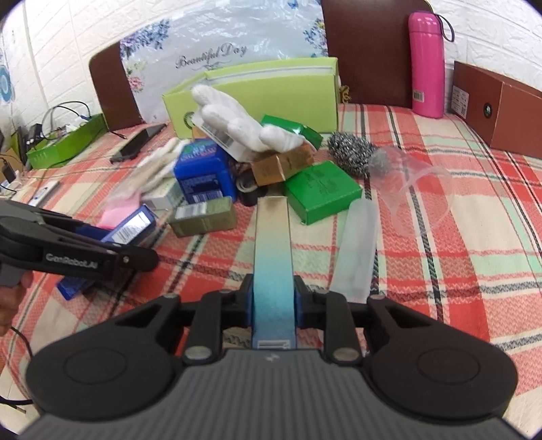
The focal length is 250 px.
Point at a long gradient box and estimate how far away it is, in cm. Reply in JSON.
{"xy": [273, 312], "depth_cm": 11.2}
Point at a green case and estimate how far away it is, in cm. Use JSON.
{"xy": [294, 89], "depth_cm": 29.4}
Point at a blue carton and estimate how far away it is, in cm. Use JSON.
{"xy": [202, 171], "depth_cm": 23.1}
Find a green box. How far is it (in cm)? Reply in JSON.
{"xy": [320, 191], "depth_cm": 22.8}
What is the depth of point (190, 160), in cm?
23.0
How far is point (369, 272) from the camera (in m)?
0.18
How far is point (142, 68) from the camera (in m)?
0.47
